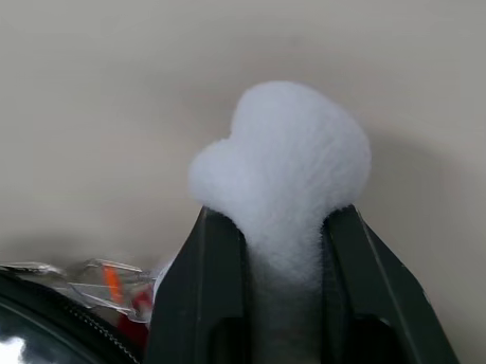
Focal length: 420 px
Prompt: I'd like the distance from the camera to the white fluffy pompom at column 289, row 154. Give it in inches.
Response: Estimated at 2.8 inches.

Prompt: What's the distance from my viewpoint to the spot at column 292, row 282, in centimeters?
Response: Somewhere near 7.2 centimeters.

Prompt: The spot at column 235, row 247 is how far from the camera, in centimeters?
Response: It's 6.7 centimeters away.

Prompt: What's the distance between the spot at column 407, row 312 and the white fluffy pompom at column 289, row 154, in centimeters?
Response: My estimate is 3.0 centimeters.

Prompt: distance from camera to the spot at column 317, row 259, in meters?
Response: 0.072 meters, roughly.

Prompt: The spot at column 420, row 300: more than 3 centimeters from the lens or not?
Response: yes

